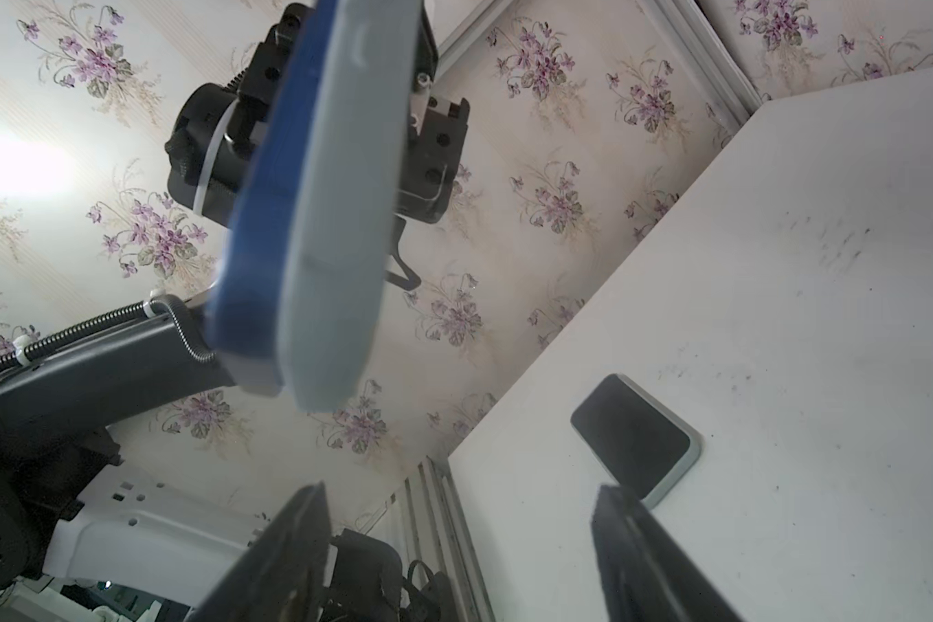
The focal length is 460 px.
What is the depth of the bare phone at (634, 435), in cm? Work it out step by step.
Real size ≈ 7.7 cm
Edges: (605, 468), (662, 405)
Apparent size = √((662 - 605)² + (468 - 405)²) = 85 px
Depth = focal length · real size / apparent size = 460 · 7.7 / 85 = 41.7 cm
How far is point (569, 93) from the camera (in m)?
0.726
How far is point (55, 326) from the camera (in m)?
0.605
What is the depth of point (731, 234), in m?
0.555
